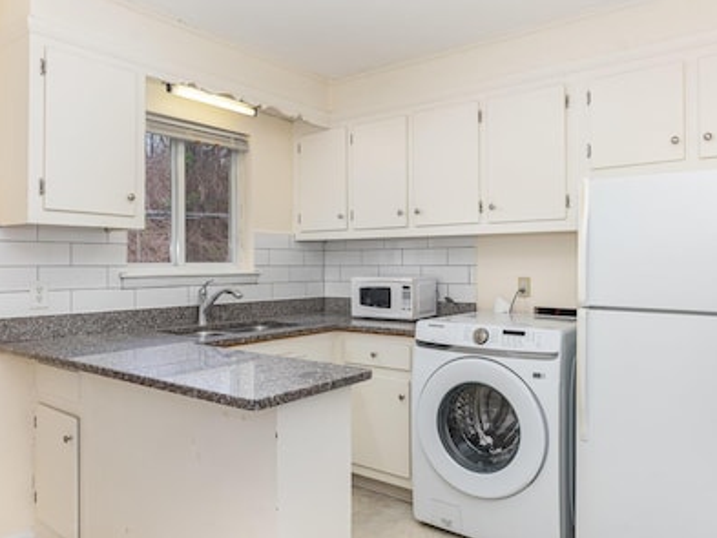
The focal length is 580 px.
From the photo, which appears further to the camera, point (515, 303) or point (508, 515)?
point (515, 303)

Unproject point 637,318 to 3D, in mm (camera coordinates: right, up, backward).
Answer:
(1006, -176, -2125)

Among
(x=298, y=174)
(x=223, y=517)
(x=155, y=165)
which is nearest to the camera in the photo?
(x=223, y=517)

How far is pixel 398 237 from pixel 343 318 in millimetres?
602

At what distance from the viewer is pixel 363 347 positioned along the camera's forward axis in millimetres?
3117

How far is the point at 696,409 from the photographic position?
2.01m

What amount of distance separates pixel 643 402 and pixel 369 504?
149 centimetres

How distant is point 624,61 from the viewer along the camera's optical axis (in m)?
2.56

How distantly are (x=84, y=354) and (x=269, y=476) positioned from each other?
2.98ft

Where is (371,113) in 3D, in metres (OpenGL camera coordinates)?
(0.07, 0.92, -3.41)

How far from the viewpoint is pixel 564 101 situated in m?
2.72

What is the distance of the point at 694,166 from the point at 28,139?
2.65m

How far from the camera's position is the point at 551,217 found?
2767mm

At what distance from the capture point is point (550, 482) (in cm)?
235

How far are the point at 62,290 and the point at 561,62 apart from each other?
2.51 meters

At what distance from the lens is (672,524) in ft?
6.78

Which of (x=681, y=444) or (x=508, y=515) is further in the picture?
(x=508, y=515)

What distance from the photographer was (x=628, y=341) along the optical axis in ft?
7.03

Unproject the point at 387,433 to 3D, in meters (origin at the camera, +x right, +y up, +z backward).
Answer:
(0.15, -0.84, -3.01)

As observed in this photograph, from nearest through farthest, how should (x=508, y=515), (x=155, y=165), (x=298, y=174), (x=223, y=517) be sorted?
(x=223, y=517) → (x=508, y=515) → (x=155, y=165) → (x=298, y=174)

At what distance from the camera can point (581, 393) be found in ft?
7.31

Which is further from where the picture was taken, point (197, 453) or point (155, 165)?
point (155, 165)

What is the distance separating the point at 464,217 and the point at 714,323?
1.33 meters
